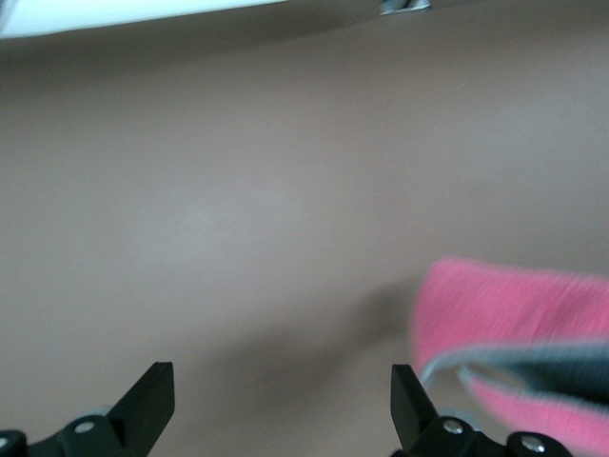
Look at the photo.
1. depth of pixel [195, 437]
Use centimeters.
approx. 42.0 centimeters
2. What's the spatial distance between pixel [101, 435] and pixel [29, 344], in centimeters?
approx. 39.0 centimeters
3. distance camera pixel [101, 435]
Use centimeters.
approx. 10.0 centimeters
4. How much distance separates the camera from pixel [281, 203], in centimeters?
approx. 45.3 centimeters
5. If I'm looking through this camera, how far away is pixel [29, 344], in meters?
approx. 0.397 meters
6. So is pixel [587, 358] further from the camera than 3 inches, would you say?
yes
